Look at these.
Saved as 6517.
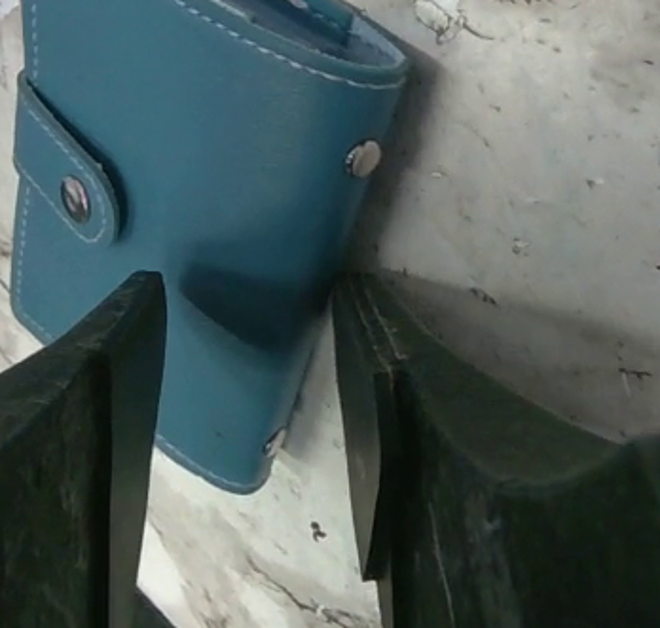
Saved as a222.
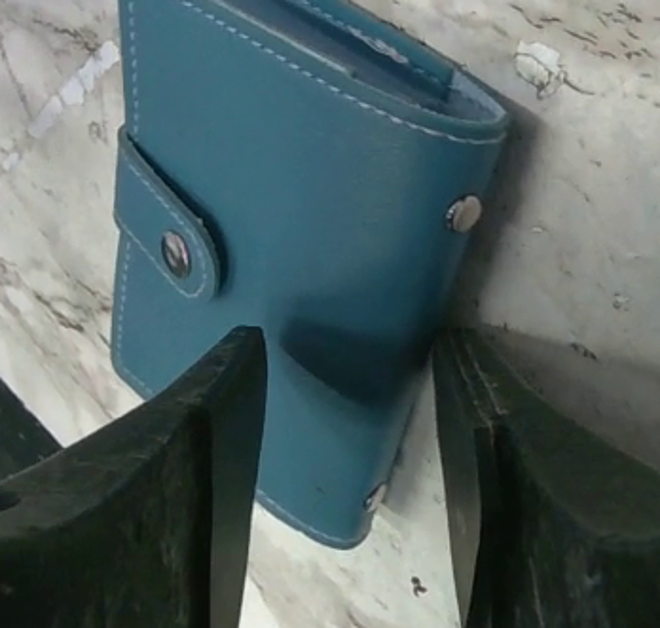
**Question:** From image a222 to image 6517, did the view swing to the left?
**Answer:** No.

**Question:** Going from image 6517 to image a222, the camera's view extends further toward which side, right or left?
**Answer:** Left.

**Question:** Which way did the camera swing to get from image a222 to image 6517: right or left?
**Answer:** Right.

